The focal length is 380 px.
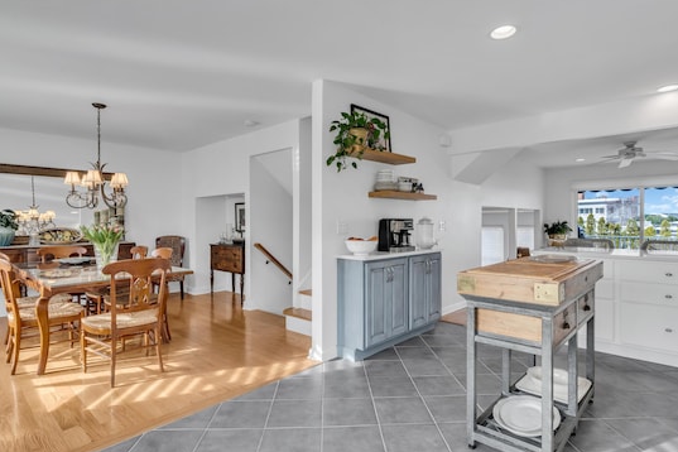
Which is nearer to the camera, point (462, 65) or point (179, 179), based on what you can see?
point (462, 65)

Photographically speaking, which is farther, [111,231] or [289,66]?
[111,231]

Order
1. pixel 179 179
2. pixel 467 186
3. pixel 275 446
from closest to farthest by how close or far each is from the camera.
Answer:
pixel 275 446, pixel 467 186, pixel 179 179

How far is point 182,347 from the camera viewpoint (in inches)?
145

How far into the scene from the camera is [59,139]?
208 inches

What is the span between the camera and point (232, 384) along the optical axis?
113 inches

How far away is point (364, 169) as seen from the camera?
146 inches

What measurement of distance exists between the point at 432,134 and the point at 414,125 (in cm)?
42

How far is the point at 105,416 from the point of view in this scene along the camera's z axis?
240 cm

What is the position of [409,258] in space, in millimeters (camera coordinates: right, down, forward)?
(688, 311, 3663)

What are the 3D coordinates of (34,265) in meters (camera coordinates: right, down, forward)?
(-3.19, 0.42, 4.00)

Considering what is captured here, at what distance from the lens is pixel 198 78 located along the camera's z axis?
3.24 m

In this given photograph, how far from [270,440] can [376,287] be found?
5.03 feet

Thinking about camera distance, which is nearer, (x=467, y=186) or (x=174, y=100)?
(x=174, y=100)

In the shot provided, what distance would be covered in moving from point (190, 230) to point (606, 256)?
19.0 ft

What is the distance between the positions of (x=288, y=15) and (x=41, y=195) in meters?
4.78

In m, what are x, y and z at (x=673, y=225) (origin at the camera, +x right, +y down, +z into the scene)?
(6.59, -0.01, 7.35)

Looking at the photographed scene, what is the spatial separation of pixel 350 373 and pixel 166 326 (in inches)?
80.5

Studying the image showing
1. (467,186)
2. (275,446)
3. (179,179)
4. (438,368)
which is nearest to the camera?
(275,446)

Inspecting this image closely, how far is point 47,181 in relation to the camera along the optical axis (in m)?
5.17

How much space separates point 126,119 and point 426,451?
4579mm

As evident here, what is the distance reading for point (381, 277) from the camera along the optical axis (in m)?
3.35

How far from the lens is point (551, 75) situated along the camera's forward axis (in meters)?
3.09
